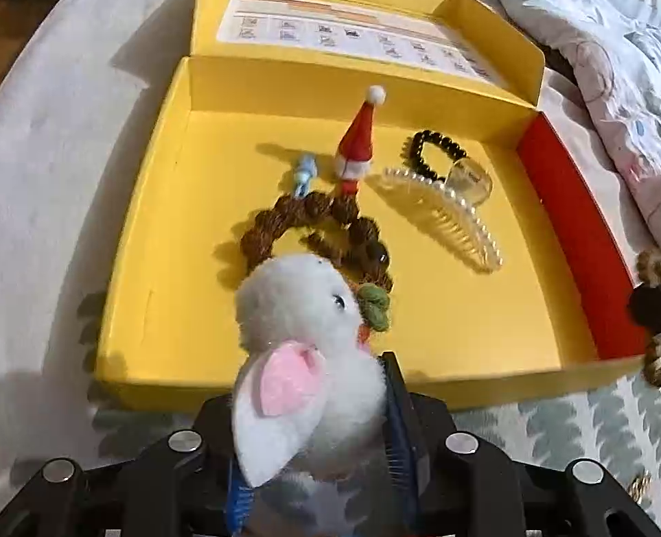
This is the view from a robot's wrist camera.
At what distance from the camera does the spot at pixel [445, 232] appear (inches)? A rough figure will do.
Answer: 12 in
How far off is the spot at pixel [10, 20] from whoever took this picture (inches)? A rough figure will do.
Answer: 37 in
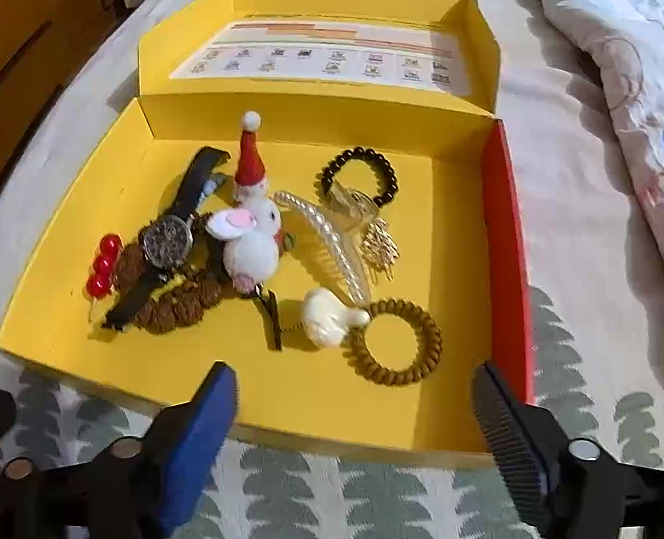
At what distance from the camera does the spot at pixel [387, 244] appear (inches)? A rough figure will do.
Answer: 11 in
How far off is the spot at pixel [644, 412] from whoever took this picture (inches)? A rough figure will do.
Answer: 9 in
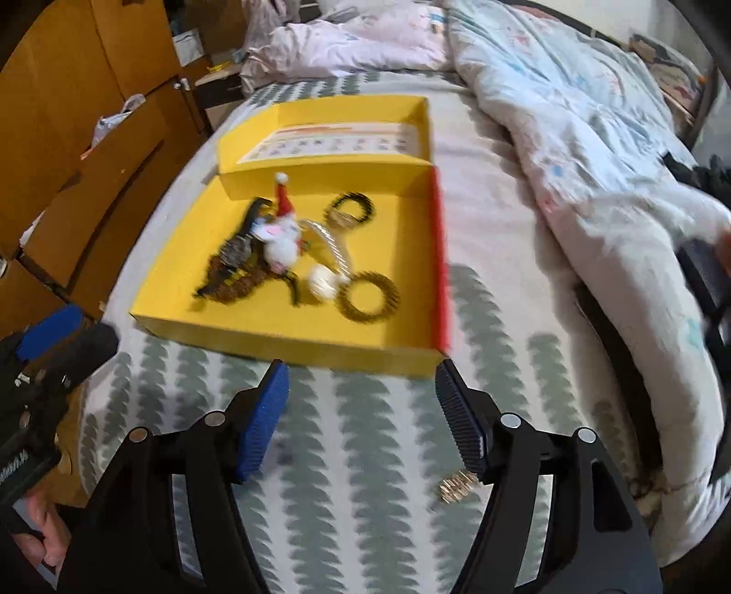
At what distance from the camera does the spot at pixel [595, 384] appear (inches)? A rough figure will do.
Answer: 9 in
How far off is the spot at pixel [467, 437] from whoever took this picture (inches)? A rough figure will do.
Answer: 3 in
